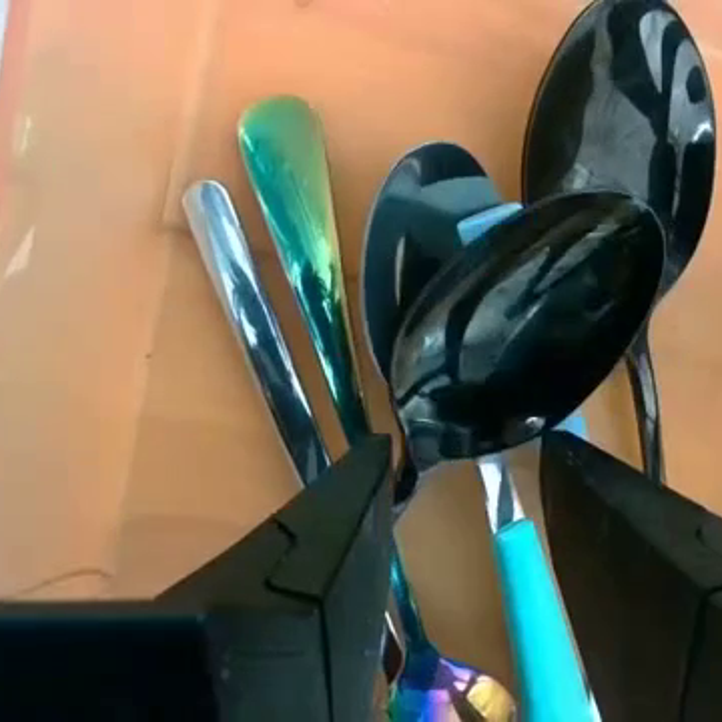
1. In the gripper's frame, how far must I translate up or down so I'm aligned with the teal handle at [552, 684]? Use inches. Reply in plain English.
The up/down move of the end effector in its own frame that lines it up with the teal handle at [552, 684] is 2.8 in down.
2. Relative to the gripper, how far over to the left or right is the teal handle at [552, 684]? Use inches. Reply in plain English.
That's 0.9 in to the right.
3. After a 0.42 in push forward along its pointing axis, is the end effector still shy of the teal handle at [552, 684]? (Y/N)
Y.
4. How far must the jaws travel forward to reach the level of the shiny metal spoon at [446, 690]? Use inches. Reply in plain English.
Close to 0.8 in.
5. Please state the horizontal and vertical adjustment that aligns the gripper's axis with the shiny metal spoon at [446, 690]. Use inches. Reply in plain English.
0.1 in to the left and 2.8 in down, roughly.
